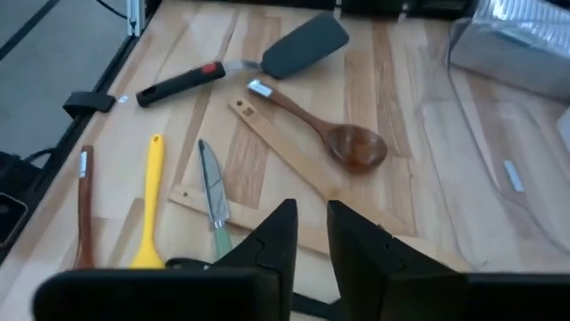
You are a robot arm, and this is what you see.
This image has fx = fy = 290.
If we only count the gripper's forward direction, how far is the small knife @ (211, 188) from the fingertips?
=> Approximately 184 millimetres.
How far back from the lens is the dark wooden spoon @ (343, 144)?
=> Approximately 332 millimetres.
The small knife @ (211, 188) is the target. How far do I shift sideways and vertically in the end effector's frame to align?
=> Left: 91 millimetres / down: 80 millimetres.
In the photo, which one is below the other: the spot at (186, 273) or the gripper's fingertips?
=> The spot at (186, 273).
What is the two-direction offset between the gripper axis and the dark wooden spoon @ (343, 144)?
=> Right: 54 millimetres / down: 42 millimetres.
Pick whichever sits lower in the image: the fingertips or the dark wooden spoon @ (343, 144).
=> The fingertips.
